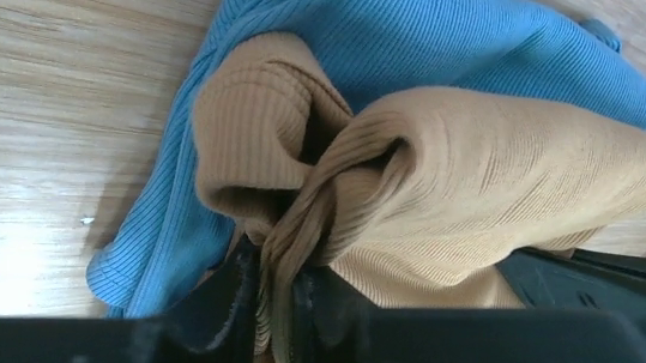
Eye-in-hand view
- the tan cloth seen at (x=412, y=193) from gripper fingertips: 5.2 cm
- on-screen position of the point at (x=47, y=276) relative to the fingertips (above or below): below
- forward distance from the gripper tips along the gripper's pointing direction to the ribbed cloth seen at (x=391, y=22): 2.5 cm
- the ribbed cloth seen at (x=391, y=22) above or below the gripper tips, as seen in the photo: above
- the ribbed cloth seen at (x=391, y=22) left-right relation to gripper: right
